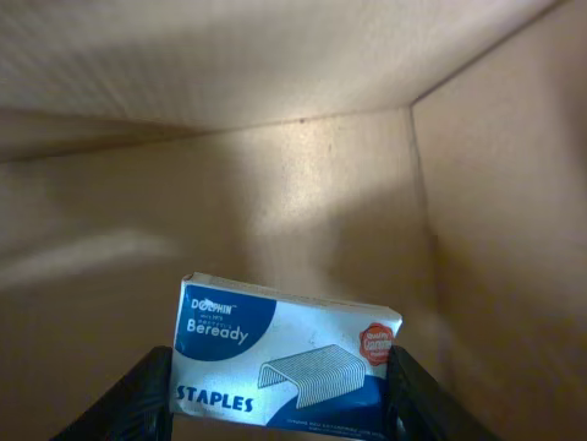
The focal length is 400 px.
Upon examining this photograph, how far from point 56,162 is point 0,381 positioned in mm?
80

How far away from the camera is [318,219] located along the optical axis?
0.15 m

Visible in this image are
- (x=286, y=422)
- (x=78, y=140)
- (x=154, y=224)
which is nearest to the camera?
(x=286, y=422)

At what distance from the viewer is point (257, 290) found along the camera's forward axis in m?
0.09

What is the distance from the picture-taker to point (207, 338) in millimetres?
86

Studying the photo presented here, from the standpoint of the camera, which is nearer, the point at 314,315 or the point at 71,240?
the point at 314,315

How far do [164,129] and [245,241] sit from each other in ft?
0.16

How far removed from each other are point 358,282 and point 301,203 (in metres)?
0.04

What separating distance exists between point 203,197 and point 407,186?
0.08m

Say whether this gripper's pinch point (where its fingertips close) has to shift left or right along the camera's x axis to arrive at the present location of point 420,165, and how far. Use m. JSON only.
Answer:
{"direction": "right", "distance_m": 0.055}

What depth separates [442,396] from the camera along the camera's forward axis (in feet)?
0.23

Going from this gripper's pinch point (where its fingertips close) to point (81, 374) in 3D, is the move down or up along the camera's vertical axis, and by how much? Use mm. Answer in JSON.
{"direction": "down", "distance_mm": 21}

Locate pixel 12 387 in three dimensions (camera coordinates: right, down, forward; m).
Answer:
(-0.099, 0.059, 0.135)

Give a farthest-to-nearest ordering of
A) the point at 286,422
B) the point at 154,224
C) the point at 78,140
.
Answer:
1. the point at 154,224
2. the point at 78,140
3. the point at 286,422

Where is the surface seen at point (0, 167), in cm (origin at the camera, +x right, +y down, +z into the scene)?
(-10.4, -1.9, 13.5)

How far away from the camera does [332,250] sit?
0.16m

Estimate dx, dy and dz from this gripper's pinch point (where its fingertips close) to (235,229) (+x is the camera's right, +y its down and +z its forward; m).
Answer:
(-0.018, -0.031, 0.055)

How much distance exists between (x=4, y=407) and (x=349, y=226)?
14.1 centimetres

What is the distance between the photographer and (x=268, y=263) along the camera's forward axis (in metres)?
0.15

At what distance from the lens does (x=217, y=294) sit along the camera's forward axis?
8.7 cm

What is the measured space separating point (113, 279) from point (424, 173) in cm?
12.5

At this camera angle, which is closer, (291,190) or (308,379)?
(308,379)

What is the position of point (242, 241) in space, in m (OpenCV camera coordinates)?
(-0.019, 0.008, 0.150)

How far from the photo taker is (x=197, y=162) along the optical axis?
0.15 metres

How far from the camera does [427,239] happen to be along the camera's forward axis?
0.534 ft

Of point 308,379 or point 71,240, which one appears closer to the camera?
point 308,379

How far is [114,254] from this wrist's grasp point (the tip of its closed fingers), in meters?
0.08
